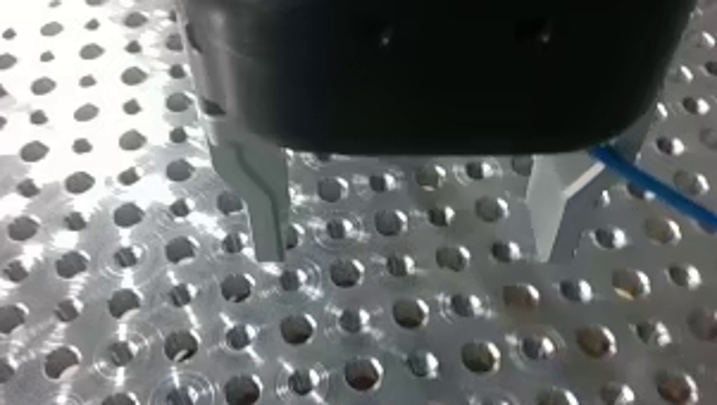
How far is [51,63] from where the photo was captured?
241mm

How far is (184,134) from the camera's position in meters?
0.220

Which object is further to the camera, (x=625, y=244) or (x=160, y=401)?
(x=625, y=244)

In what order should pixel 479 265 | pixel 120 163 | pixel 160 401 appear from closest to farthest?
pixel 160 401 → pixel 479 265 → pixel 120 163

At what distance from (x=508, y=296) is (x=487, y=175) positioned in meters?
0.040

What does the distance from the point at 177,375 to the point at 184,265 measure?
0.102 ft

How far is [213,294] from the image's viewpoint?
186mm

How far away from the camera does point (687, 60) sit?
23.4 cm

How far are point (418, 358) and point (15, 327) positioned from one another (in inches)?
3.97

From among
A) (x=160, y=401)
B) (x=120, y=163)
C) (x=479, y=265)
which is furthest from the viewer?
(x=120, y=163)

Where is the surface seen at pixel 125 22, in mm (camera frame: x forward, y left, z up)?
(252, 81, 62)

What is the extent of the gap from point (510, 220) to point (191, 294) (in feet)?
0.287

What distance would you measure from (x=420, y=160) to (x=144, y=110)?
0.088 m

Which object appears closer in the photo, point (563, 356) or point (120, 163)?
point (563, 356)

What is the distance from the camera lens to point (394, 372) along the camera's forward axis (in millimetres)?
172

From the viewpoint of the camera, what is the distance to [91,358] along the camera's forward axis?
0.176 meters

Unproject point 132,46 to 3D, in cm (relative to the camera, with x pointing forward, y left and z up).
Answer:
(24.5, 7.6, 5.3)

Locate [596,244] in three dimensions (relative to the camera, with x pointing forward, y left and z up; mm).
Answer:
(192, -63, -11)

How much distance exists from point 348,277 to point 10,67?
0.138 meters

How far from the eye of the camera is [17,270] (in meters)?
0.192

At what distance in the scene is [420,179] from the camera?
20.8 centimetres

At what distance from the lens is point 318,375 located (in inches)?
6.77

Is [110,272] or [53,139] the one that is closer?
[110,272]
